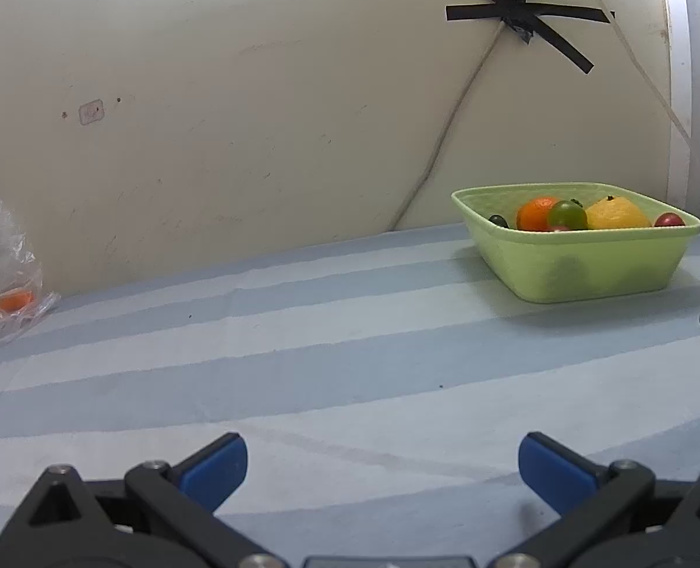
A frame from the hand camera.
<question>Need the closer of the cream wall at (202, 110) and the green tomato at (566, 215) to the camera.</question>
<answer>green tomato</answer>
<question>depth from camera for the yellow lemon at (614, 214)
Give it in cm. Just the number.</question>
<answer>26.5</answer>
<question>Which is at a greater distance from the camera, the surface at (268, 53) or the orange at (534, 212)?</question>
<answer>surface at (268, 53)</answer>
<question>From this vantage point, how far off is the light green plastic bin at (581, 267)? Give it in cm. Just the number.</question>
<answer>25.4</answer>
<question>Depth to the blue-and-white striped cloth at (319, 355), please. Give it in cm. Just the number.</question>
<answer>25.8</answer>
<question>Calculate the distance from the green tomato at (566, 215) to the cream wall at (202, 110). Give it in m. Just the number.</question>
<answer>0.392</answer>
